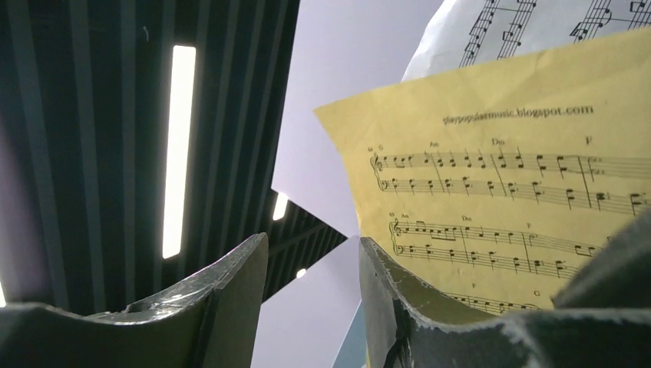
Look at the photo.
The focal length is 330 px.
Which one is less deep in the scene, pixel [467, 182] or pixel [305, 195]?
pixel [467, 182]
Checking: how far is the white sheet at [537, 23] from my camera right now in cm?
18.6
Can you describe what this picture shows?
Two dark gripper fingers are in front of a yellow page of printed sheet music, with a white page of music behind it, a pale wall, and a dark ceiling with bright strip lights.
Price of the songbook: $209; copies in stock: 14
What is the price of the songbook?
$209
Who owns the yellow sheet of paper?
The photo doesn't show who owns it, so I can't tell.
Order pixel [387, 309] and pixel [520, 293] by distance to the camera: which is closest?
pixel [387, 309]
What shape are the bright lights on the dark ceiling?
They are long, narrow rectangles.
